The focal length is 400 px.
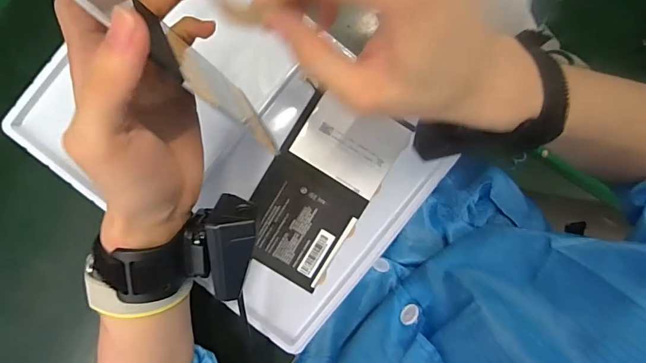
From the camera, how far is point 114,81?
16.0cm

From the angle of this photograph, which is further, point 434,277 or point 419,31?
point 434,277

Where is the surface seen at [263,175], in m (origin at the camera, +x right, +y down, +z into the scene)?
(-0.052, -0.005, 0.352)

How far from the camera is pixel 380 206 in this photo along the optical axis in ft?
1.18

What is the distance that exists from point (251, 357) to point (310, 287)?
8.7 cm

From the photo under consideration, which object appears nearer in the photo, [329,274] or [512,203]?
[329,274]

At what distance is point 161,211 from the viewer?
0.728 ft

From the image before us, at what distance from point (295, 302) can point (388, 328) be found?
0.09 meters

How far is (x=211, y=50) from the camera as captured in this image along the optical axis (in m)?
0.34

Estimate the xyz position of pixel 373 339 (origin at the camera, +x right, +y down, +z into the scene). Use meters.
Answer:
(0.048, 0.149, 0.379)

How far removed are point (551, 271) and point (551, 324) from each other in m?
0.04

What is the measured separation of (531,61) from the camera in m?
0.23

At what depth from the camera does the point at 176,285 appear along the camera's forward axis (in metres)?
0.24

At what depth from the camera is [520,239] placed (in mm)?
331

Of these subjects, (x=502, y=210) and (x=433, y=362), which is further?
(x=502, y=210)

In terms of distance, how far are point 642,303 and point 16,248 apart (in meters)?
0.49

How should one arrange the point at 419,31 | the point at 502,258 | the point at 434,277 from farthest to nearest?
the point at 434,277 > the point at 502,258 > the point at 419,31

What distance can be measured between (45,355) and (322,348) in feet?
0.93

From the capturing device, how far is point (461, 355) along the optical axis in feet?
0.87

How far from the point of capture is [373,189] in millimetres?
358

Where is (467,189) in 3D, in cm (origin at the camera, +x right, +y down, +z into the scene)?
(15.4, 0.9, 42.9)

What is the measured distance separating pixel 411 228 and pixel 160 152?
31.6 cm

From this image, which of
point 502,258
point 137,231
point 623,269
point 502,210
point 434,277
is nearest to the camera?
point 137,231
